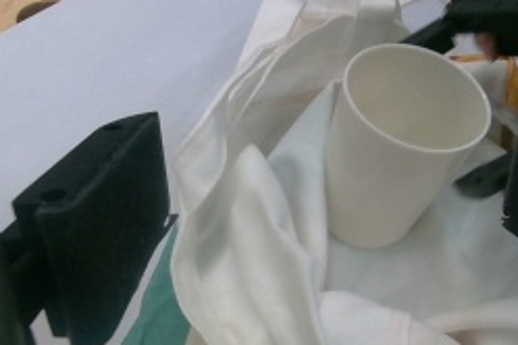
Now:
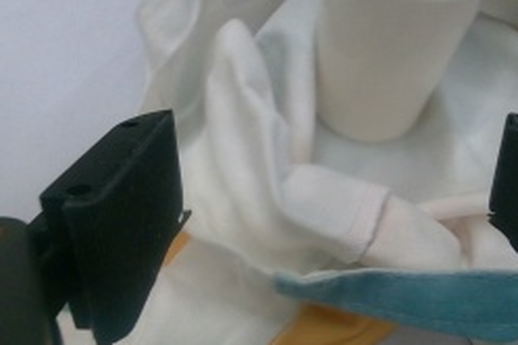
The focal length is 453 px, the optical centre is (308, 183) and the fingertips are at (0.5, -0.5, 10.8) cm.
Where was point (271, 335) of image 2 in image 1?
out of view
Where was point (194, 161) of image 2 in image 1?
[220, 282]
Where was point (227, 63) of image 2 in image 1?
[254, 198]
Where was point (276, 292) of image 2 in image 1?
out of view
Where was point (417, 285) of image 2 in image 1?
out of view
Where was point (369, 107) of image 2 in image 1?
[374, 222]
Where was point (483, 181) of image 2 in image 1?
[479, 290]
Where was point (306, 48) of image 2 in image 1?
[318, 173]
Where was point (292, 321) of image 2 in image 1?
out of view
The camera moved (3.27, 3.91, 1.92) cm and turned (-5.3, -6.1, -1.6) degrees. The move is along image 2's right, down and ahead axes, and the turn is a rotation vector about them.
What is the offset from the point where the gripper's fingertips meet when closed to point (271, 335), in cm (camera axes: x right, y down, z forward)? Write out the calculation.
Same point in image 1: out of view, so can't triangulate
Estimated depth ≈ 17.5 cm
Right of the camera = (x - centre x) · depth / focal length = (271 - 308) · 17.5 / 453 = -1.4 cm
Down from the camera = (y - centre y) · depth / focal length = (335 - 183) · 17.5 / 453 = 5.9 cm
Offset = (right, down, depth) - fingertips = (-1.4, 5.9, 17.5) - (0.5, -0.5, 10.8) = (-1.9, 6.4, 6.7) cm
Between the fingers? no
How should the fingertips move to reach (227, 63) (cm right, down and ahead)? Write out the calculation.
Same point in image 1: (254, 198)
Lens distortion: small
With the camera's turn undone = (254, 198) rotated by (5.3, 6.1, 1.6) degrees = (303, 155)
Shift in y = 155 - 63 = 92 px
Pixels from centre = 155 - 183 = -28 px
Depth = (focal length · move down - pixels from centre · move ahead) / shift = (453 · 3.91 - (-28) · 1.92) / 92 = (1771.23 - (-53.76)) / 92 = 1824.99 / 92 = 19.8 cm
Right of the camera = (x - centre x) · depth / focal length = (227 - 308) · 19.8 / 453 = -3.5 cm
Down from the camera = (y - centre y) · depth / focal length = (63 - 183) · 19.8 / 453 = -5.2 cm
Offset = (right, down, depth) - fingertips = (-3.5, -5.2, 19.8) - (0.5, -0.5, 10.8) = (-4.0, -4.7, 9.0) cm
Between the fingers? no
